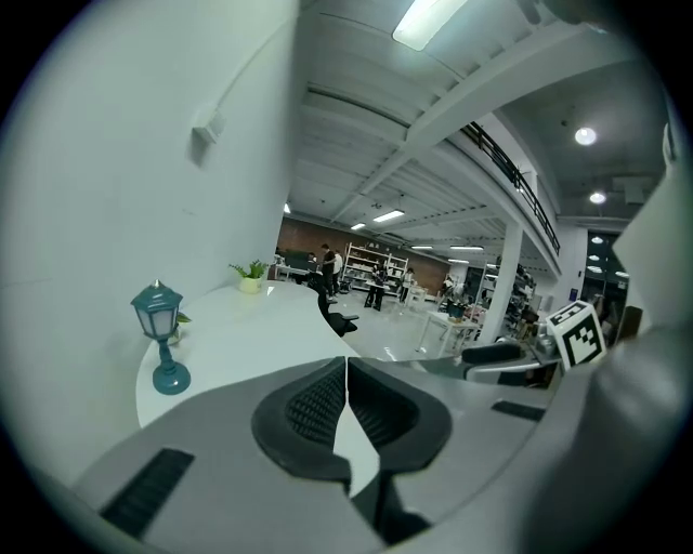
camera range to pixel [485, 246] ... 3758 mm
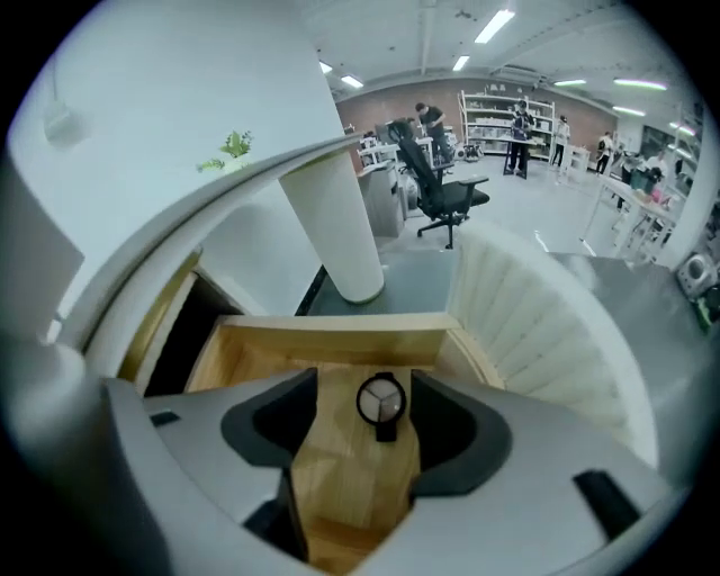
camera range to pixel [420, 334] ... 126 mm
